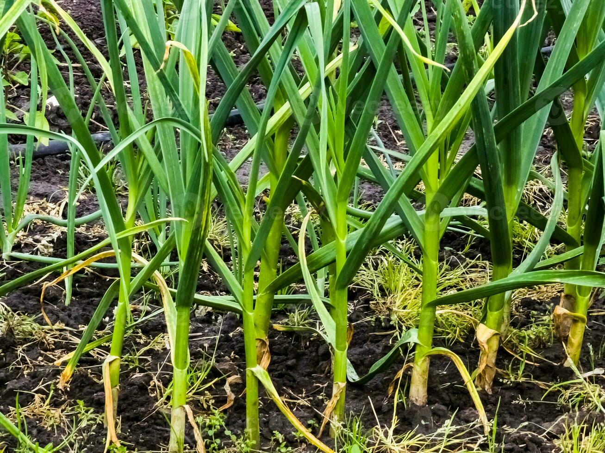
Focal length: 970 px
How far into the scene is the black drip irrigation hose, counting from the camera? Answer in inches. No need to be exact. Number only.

61

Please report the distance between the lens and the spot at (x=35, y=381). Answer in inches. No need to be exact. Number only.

41

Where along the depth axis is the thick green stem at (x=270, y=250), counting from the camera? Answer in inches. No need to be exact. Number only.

39

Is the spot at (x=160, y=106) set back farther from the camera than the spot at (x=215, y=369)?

no

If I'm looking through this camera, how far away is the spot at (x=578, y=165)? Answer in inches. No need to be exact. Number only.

40

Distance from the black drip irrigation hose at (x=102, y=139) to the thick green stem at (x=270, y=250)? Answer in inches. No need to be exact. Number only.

26

